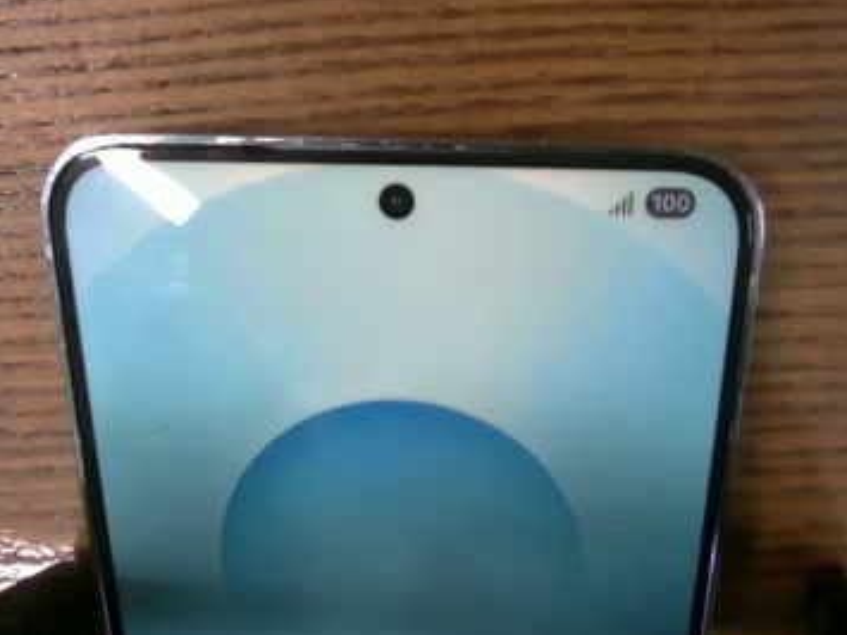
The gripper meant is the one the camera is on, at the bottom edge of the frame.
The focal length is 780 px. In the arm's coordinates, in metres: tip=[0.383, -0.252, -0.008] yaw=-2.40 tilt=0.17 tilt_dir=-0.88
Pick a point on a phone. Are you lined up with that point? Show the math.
Phone: at (404, 454)
Spot straight below the gripper: (468, 611)
Gap right in the picture: about -0.007 m
Gap up in the picture: about 0.024 m
Picture right, in the arm's axes = (cos(yaw), sin(yaw)) = (cos(-2.40), sin(-2.40)) = (-0.737, -0.675)
Picture up, in the arm's axes = (-sin(yaw), cos(yaw)) = (0.675, -0.737)
Move = gap right * picture right + gap up * picture up = -0.007 * (-0.737, -0.675) + 0.024 * (0.675, -0.737) = (0.021, -0.013) m
Target = tip + move = (0.383, -0.252) + (0.021, -0.013) = (0.404, -0.265) m
Distance to move = sqrt(0.021^2 + (-0.013)^2) = 0.025 m
Lined up (within 0.02 m)? 0.025 >= 0.02, so no
